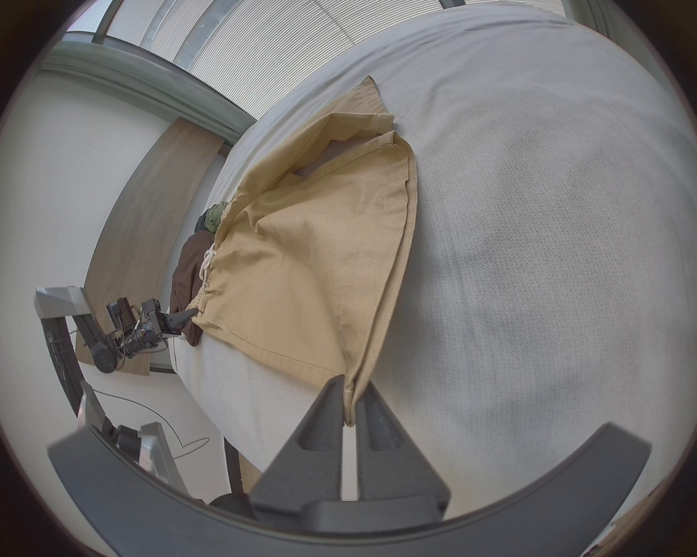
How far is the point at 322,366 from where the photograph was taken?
0.141 metres

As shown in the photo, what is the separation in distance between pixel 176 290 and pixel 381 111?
0.656 metres

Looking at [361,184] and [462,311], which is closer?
[462,311]

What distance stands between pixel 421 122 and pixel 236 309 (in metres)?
0.337

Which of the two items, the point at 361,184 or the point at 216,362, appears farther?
the point at 216,362

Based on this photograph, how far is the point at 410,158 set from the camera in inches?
5.95

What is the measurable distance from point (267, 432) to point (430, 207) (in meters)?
0.295

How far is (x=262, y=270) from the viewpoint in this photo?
0.771 ft

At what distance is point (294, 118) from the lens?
1.338ft

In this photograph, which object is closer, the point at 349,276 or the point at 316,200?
the point at 349,276

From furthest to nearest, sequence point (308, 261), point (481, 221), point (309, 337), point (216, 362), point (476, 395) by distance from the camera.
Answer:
1. point (216, 362)
2. point (308, 261)
3. point (309, 337)
4. point (481, 221)
5. point (476, 395)

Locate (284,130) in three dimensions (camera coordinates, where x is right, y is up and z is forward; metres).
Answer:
(-0.174, 0.406, 0.418)

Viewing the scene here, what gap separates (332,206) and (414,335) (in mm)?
139

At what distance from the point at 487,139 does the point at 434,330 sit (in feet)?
0.544

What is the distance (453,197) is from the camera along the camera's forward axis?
126 mm

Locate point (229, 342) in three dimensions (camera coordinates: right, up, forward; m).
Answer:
(-0.173, -0.093, 0.241)

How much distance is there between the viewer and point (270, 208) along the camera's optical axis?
24.9cm

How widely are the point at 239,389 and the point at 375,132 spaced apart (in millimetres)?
379

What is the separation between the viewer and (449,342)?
0.106 m

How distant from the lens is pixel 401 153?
0.505 ft

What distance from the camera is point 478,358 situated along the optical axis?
0.093 meters

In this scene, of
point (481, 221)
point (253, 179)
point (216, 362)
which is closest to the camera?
point (481, 221)

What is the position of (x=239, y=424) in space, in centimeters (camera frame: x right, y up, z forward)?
(-16.2, -21.7, 21.4)
